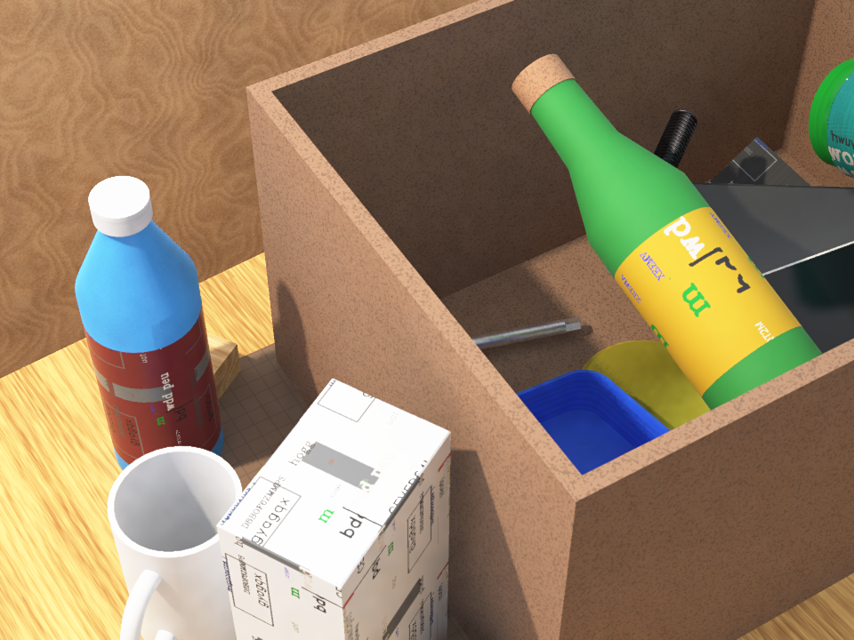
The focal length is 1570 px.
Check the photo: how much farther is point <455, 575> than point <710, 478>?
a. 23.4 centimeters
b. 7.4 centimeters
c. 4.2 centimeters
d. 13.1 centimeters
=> d. 13.1 centimeters
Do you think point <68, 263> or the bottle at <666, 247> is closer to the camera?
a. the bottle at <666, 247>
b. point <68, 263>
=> a. the bottle at <666, 247>
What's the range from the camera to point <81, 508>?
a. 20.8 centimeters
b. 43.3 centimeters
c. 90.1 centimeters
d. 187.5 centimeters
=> c. 90.1 centimeters
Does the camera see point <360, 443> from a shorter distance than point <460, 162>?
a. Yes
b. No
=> a. Yes
